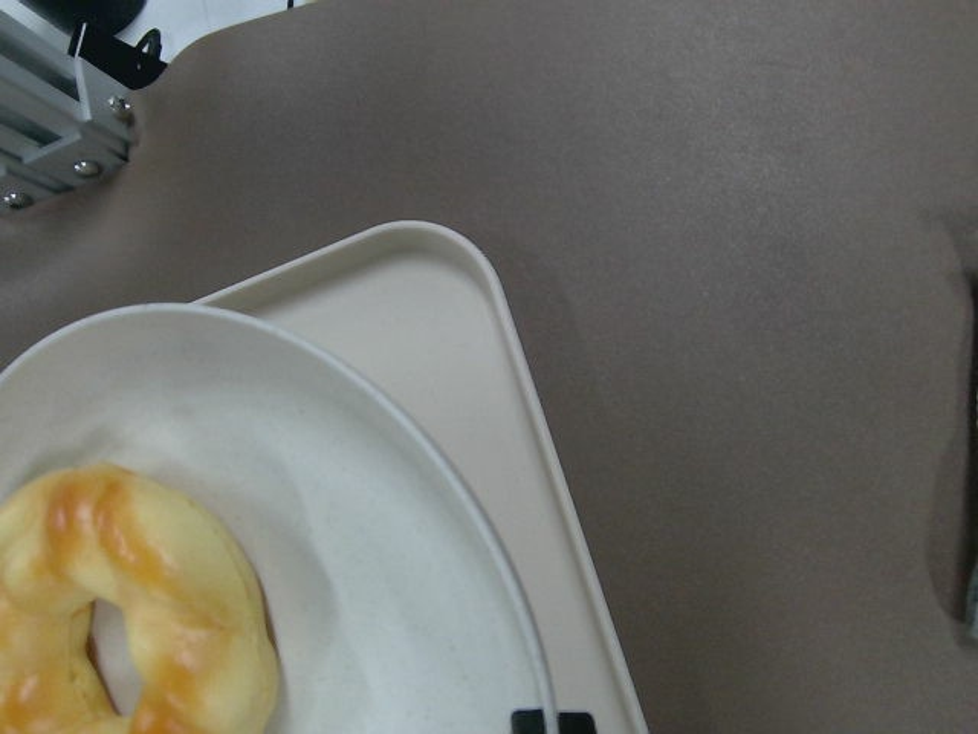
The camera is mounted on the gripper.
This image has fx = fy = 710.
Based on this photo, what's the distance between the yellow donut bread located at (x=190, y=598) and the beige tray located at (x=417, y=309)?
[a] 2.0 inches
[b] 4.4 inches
b
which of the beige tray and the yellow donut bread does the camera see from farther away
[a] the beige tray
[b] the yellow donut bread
a
